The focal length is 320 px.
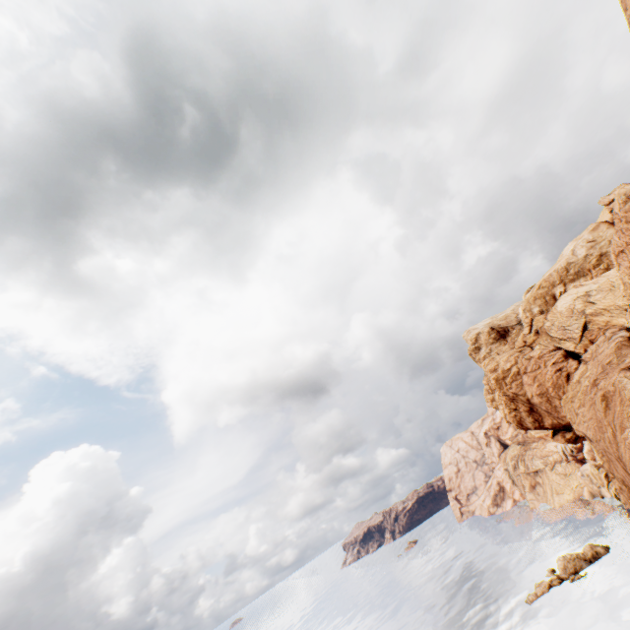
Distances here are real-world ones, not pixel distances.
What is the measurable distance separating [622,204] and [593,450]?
6271cm

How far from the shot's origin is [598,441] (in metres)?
19.4

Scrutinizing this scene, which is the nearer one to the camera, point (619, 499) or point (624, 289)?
point (624, 289)

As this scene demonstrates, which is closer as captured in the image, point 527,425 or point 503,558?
point 527,425

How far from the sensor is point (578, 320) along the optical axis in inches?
1885

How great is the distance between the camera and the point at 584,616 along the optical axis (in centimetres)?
4500

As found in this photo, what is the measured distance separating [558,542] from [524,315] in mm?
51390

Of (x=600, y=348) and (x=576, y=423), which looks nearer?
(x=600, y=348)

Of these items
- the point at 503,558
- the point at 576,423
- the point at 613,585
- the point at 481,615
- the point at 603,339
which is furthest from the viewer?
the point at 503,558

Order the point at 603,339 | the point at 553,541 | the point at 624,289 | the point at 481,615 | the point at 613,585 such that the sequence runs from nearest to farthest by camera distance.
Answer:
the point at 603,339, the point at 624,289, the point at 613,585, the point at 481,615, the point at 553,541

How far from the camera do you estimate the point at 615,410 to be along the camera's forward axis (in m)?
16.3

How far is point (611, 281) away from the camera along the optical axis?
151ft

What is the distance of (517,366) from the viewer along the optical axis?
174ft

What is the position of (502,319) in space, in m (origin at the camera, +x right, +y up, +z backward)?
(40.56, -0.96, -68.12)

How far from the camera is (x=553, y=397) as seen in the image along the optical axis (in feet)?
155

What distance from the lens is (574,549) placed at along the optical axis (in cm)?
6197

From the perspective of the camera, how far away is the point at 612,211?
48.2m

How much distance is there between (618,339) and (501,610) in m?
69.2

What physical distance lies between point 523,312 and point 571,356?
49.6 feet

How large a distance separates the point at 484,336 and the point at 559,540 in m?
48.0

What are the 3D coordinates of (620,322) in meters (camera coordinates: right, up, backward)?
(41.81, -1.01, -43.09)

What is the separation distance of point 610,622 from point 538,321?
138ft

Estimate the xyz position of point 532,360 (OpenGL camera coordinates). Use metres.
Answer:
(35.10, -7.40, -50.94)
